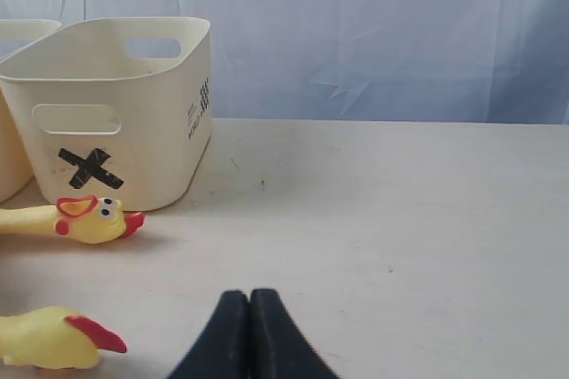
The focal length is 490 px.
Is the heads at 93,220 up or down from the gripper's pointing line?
down
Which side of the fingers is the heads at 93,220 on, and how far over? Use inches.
left: 5.2 in
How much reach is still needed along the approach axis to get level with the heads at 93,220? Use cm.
~29.4 cm
